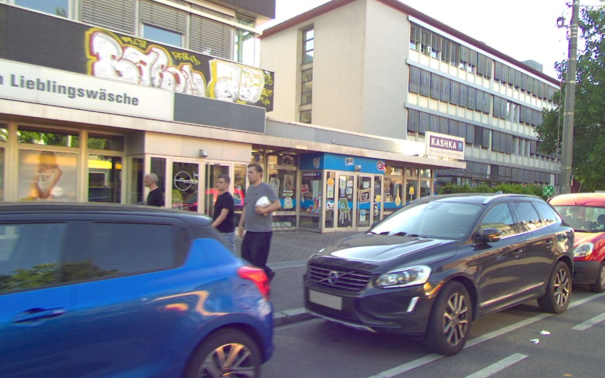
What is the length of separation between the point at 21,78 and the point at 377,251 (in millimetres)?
9395

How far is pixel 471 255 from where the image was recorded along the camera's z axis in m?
4.81

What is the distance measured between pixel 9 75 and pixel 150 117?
3022 millimetres

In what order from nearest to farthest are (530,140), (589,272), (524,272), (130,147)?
(524,272) → (589,272) → (130,147) → (530,140)

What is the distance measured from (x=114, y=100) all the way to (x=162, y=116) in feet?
3.99

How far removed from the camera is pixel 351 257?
466 cm

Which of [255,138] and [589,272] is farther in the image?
[255,138]

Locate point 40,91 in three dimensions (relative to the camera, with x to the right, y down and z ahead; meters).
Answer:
(-5.83, -2.09, 10.60)

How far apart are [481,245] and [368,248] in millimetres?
1340

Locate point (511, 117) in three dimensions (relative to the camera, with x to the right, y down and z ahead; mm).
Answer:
(21754, -7206, 46887)

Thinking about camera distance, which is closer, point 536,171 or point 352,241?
point 352,241

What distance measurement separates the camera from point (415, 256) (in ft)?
14.7

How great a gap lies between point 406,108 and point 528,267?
102 feet

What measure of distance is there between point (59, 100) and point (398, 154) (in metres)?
12.0

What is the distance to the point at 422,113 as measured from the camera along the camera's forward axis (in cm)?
3679

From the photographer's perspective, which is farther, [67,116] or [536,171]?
[536,171]

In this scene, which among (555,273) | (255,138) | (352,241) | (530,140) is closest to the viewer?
(352,241)

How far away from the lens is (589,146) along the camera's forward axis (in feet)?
84.8

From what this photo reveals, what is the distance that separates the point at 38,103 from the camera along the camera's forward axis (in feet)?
34.0

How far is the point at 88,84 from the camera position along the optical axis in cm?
1122

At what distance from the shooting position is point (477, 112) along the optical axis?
42.7 meters

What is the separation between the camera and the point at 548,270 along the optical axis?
19.5ft

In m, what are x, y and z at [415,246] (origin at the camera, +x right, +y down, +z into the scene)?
(1.19, 0.57, 4.73)
